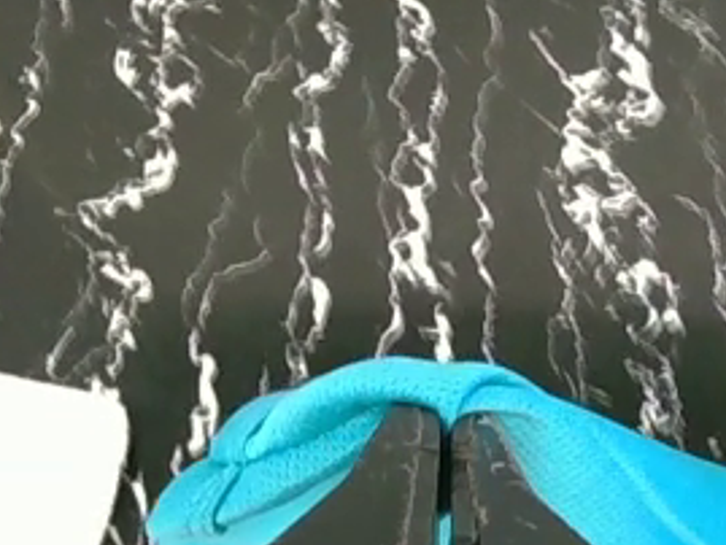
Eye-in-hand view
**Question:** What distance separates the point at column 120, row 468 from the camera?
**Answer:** 547mm

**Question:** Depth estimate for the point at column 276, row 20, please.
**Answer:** 659mm

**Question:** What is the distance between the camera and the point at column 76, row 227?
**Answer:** 612mm

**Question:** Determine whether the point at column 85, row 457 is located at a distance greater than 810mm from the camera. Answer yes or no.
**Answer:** no

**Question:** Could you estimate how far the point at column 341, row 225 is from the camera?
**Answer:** 603mm

